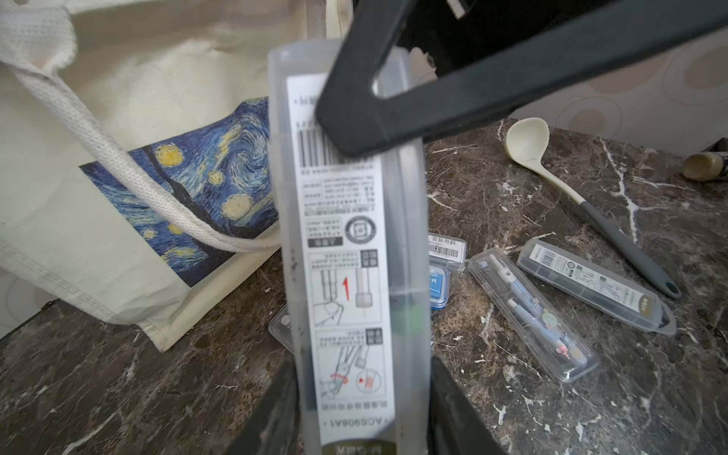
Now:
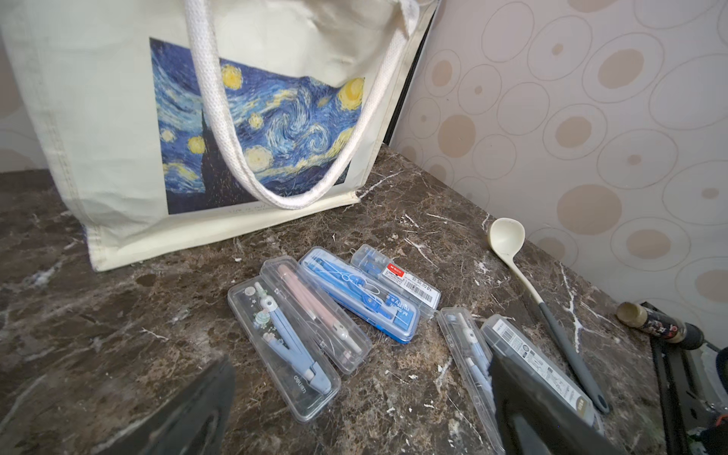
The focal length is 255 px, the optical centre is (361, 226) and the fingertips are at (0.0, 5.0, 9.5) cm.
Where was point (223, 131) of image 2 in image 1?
[175, 214]
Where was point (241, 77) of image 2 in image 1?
[179, 149]
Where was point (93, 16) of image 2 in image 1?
[22, 183]
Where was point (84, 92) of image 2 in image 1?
[62, 242]
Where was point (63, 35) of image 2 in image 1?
[14, 210]
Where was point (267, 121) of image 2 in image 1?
[227, 171]
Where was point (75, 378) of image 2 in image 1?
[185, 443]
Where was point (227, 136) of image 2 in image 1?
[181, 216]
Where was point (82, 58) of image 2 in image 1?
[41, 217]
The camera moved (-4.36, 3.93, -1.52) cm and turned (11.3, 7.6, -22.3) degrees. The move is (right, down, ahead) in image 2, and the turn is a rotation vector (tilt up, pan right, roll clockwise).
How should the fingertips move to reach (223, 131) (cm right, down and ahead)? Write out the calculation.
Same point in image 1: (175, 214)
Lens distortion: small
Without the rotation = (175, 214) rotated by (-11.3, -7.6, 22.3) degrees = (134, 181)
Parallax in x = 134 - 223 = -89 px
Pixels from centre = 134 - 361 = -227 px
Depth = (focal length * move right - pixels from centre * move ahead) / parallax = (255 * (-4.36) - (-227) * (-1.52)) / (-89) = (-1111.8 - 345.04) / (-89) = -1456.84 / (-89) = 16.4 cm
Right of the camera: about -8.9 cm
Down from the camera: about -5.8 cm
From the fingertips = (right, down, depth) - fingertips = (-8.9, -5.8, 16.4) - (0.0, 5.0, 9.5) = (-8.9, -10.8, 6.9) cm
Is that point where the fingertips would close? no
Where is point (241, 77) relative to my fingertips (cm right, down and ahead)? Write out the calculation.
Same point in image 1: (179, 149)
Lens distortion: small
Without the rotation = (179, 149) rotated by (-11.3, -7.6, 22.3) degrees = (175, 125)
Parallax in x = 175 - 241 = -66 px
Pixels from centre = 175 - 361 = -186 px
Depth = (focal length * move right - pixels from centre * move ahead) / parallax = (255 * (-4.36) - (-186) * (-1.52)) / (-66) = (-1111.8 - 282.72) / (-66) = -1394.52 / (-66) = 21.1 cm
Right of the camera: about -9.9 cm
Down from the camera: about -11.6 cm
From the fingertips = (right, down, depth) - fingertips = (-9.9, -11.6, 21.1) - (0.0, 5.0, 9.5) = (-9.9, -16.6, 11.6) cm
Is that point where the fingertips would close? no
